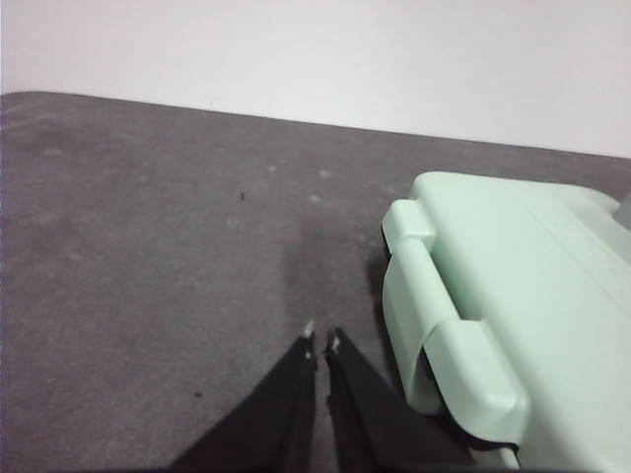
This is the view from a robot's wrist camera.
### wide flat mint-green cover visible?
yep

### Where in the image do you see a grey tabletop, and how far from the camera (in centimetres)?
(149, 256), 35 cm

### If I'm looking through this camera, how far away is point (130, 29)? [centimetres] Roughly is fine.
61 cm

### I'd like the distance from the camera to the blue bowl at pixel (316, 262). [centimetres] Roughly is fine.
not visible

